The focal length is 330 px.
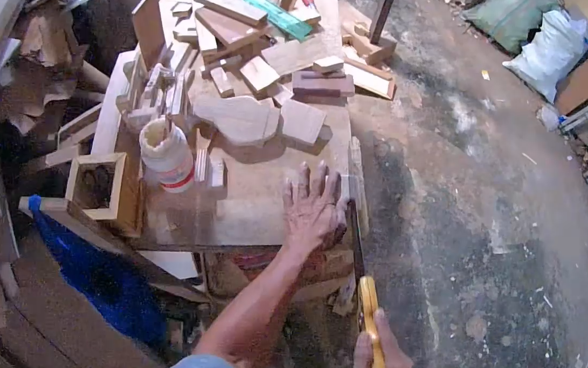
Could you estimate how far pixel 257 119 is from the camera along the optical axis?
59.9 cm

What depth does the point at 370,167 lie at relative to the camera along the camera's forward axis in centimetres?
166.9

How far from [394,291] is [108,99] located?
4.333 feet

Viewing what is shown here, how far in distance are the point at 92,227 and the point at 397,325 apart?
131.5cm

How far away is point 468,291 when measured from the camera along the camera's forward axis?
137.4 cm

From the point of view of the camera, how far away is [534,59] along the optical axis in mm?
1719

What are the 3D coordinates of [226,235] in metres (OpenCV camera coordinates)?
(-0.115, 0.085, 0.544)

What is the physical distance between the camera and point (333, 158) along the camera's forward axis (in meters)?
0.61

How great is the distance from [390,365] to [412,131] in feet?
5.17

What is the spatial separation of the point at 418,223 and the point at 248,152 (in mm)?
1195

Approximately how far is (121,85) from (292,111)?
342mm

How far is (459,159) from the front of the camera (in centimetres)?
168.8

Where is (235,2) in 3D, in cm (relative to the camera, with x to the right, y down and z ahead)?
(-15.7, -41.9, 69.2)

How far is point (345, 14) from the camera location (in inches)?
73.42

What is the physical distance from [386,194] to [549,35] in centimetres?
171.1

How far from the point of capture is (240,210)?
1.864 ft

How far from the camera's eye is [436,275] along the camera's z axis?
141.7cm

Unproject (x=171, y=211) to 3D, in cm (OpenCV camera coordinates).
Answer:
(-22.2, 4.7, 56.4)
